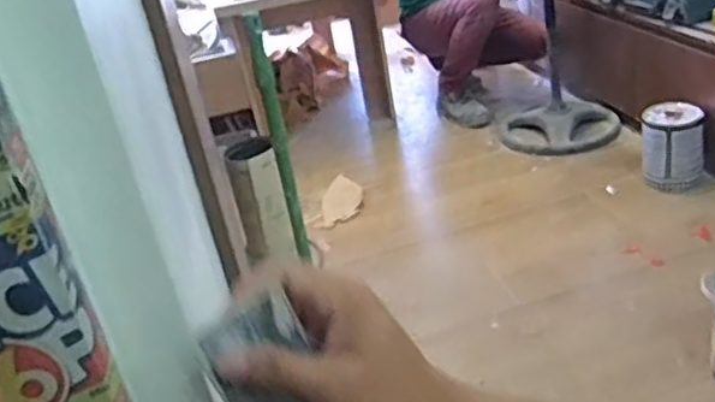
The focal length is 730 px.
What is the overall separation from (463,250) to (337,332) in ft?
5.155

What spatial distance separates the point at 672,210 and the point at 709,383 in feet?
2.164

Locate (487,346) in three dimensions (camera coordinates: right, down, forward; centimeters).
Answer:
(29.1, 32.3, 161.6)

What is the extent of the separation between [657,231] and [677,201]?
5.71 inches

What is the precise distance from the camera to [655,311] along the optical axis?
1546mm

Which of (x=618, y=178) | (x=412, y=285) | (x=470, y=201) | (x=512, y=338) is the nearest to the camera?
(x=512, y=338)

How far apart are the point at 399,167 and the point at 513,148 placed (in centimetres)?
44.1

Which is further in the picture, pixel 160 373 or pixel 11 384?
pixel 160 373

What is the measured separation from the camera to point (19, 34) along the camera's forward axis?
0.352 metres

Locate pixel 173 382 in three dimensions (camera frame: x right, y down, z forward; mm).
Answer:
(-106, 105, 440)

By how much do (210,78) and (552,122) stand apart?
129.0 cm

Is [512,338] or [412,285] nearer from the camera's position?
[512,338]

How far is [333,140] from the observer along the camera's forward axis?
9.506 feet

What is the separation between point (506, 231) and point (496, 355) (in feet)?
1.567

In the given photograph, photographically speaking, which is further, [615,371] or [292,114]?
[292,114]

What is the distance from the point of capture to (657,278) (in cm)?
162.0

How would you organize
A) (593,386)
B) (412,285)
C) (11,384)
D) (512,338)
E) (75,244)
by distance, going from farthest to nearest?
(412,285) → (512,338) → (593,386) → (75,244) → (11,384)

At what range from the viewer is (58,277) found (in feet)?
1.139

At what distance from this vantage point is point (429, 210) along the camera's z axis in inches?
95.72

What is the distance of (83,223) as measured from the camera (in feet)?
1.293

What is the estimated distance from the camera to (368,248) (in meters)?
2.003

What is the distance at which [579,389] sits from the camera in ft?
4.582

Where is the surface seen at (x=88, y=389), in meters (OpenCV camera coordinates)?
(-0.130, 0.092, 0.372)
